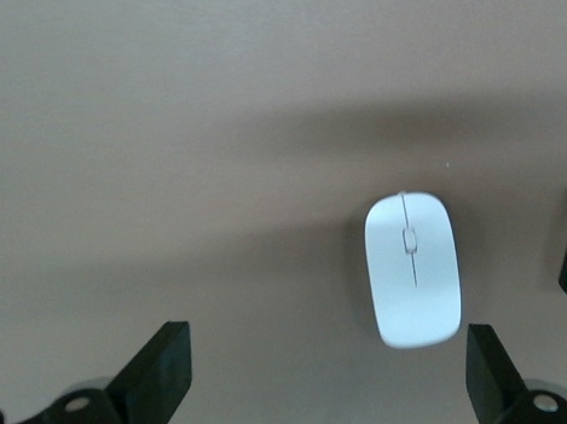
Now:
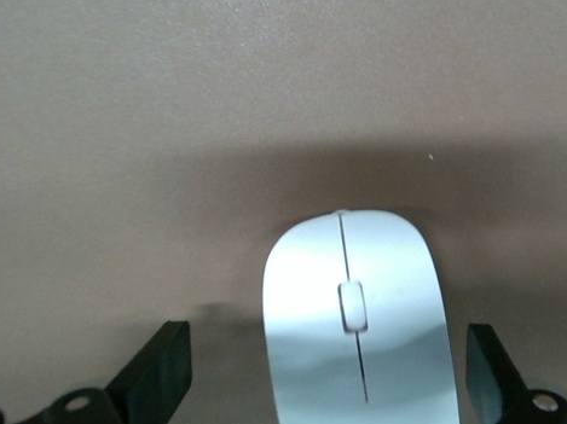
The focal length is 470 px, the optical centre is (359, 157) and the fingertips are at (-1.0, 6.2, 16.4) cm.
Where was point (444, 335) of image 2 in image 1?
[454, 255]
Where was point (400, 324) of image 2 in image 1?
[431, 246]
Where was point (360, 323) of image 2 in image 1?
[413, 247]
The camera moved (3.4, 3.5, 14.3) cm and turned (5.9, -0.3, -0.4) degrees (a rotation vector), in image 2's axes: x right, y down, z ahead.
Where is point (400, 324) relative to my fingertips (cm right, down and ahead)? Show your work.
Same point in image 1: (431, 246)
Lens distortion: small
Without the rotation = (431, 246) rotated by (-5.9, 0.3, 0.4) degrees = (435, 298)
Parallax in x = 435 - 400 = 35 px
Pixels from centre = 435 - 359 = 76 px
Depth = (focal length · move right - pixels from centre · move ahead) / parallax = (470 · 3.4 - 76 · 14.3) / 35 = (1598 - 1086.8) / 35 = 511.2 / 35 = 14.6 cm
Right of the camera = (x - centre x) · depth / focal length = (400 - 359) · 14.6 / 470 = 1.3 cm
Down from the camera = (y - centre y) · depth / focal length = (324 - 157) · 14.6 / 470 = 5.2 cm
Offset = (right, down, depth) - fingertips = (1.3, 5.2, 14.6) - (-1.0, 6.2, 16.4) = (2.3, -1.0, -1.8) cm
Is that point where the fingertips would close? maybe
